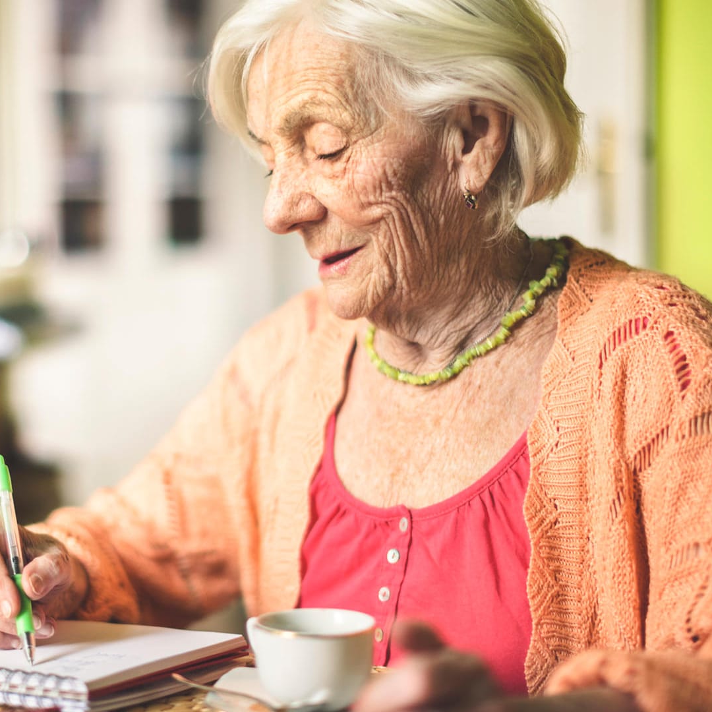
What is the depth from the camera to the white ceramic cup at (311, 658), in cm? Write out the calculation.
Edges: (248, 639), (374, 639)
True size across the line of sight: about 8.5 cm
Apparent size = 374 - 248 = 126 px
Focal length: about 1080 px
Distance = focal length * true size / apparent size = 1080 * 8.5 / 126 = 72.9 cm
